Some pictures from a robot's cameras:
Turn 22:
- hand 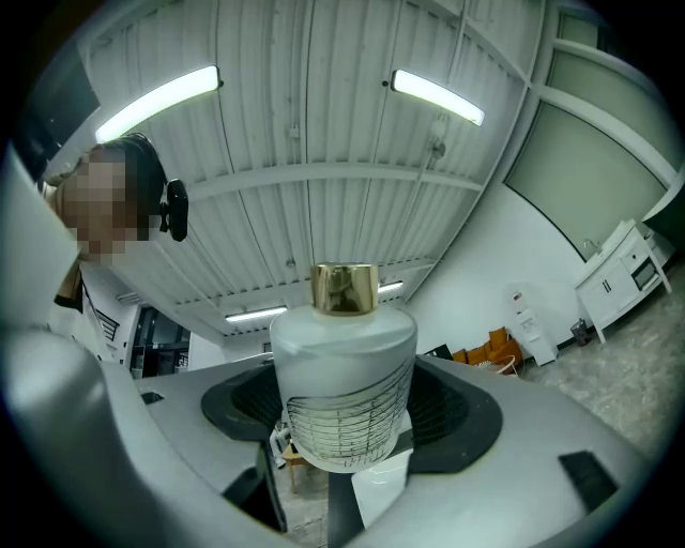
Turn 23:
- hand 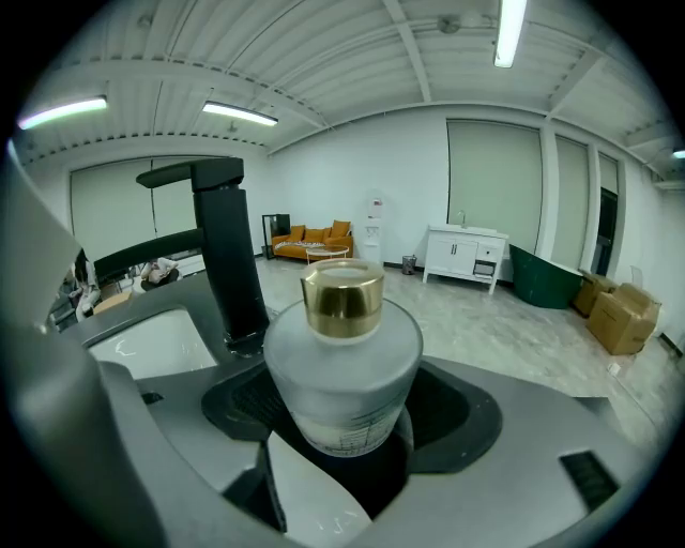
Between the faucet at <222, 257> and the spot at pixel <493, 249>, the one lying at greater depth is the spot at pixel <493, 249>.
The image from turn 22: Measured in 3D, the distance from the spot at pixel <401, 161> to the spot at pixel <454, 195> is 1.35 m.
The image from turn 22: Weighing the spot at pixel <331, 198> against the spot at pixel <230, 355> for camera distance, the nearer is the spot at pixel <331, 198>.
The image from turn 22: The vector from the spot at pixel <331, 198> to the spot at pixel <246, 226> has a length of 1.11 m.
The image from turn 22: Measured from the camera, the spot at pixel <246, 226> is 1.79 m away.
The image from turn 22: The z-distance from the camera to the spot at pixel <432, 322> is 4.18 m.
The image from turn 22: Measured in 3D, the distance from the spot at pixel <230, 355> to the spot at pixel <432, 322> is 5.85 m.
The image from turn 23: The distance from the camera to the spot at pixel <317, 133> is 2.83 m.
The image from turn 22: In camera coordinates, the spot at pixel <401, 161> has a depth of 1.69 m.
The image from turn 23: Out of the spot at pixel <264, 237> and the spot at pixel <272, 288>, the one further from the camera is the spot at pixel <264, 237>.
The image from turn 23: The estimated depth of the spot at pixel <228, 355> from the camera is 0.15 m.
